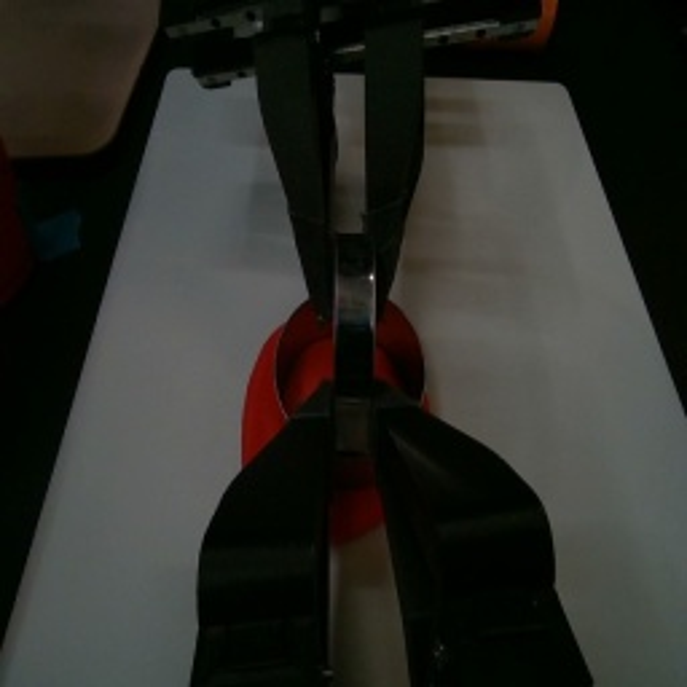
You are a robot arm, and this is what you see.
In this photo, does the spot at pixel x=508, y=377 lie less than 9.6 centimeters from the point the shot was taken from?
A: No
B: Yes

A: No

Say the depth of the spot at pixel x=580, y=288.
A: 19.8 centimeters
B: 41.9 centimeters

A: 19.8 centimeters

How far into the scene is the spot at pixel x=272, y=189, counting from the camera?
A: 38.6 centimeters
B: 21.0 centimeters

B: 21.0 centimeters

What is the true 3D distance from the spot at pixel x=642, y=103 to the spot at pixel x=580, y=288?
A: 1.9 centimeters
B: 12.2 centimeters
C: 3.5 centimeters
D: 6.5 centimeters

B: 12.2 centimeters

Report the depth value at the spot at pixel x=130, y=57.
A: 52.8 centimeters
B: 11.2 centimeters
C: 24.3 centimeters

C: 24.3 centimeters

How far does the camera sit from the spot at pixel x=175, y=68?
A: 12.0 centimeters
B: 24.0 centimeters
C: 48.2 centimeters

B: 24.0 centimeters

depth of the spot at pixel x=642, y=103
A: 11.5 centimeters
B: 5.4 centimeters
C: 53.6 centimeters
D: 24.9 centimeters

D: 24.9 centimeters

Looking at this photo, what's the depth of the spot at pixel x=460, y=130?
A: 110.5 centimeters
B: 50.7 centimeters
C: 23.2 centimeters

C: 23.2 centimeters

